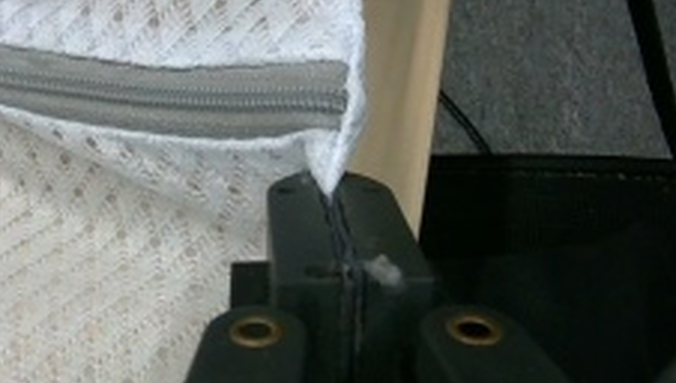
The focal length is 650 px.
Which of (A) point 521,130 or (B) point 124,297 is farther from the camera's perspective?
(A) point 521,130

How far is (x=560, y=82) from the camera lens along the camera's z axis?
33.84 inches

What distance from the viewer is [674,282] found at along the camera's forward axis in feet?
0.639

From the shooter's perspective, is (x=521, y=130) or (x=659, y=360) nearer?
(x=659, y=360)

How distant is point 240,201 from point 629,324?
0.398 feet

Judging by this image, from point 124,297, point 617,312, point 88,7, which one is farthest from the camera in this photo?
point 617,312

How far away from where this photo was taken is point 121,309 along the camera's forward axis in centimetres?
11.3

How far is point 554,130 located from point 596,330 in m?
0.678

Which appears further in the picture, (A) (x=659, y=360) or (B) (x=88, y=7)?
(A) (x=659, y=360)

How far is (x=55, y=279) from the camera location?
11.7cm

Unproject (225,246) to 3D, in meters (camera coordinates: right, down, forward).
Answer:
(-0.021, 0.010, 0.117)

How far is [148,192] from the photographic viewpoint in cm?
12.0

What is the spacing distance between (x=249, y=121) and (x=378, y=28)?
0.056 m

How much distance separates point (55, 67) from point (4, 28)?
1.9 cm

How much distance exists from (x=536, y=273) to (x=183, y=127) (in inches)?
5.13

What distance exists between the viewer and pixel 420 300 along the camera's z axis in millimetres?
76

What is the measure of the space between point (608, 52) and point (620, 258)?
0.760 m

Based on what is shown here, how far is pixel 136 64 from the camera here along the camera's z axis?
0.128 metres

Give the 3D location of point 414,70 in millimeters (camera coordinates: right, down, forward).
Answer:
(17, -29, 155)

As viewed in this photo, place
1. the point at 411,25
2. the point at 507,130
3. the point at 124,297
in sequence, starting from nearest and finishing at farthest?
the point at 124,297 < the point at 411,25 < the point at 507,130

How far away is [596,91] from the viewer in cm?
85.6

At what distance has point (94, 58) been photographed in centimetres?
13.0

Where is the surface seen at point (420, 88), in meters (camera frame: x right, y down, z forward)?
(0.018, -0.024, 0.152)
